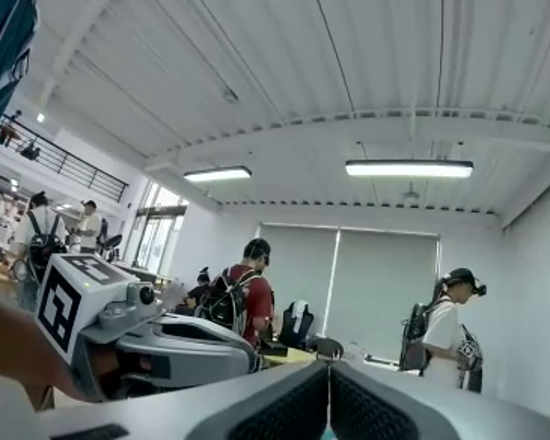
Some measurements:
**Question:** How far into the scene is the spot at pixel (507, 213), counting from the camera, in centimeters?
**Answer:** 210.5 cm.

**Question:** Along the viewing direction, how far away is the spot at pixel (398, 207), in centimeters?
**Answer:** 325.2 cm.

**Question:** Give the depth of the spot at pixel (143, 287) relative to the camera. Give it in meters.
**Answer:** 0.217 m.

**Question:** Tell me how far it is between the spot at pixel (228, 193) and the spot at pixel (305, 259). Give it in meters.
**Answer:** 1.952 m.

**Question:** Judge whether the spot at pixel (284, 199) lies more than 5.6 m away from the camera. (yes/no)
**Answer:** No.

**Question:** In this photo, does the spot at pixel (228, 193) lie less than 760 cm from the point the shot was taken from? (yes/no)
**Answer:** Yes.

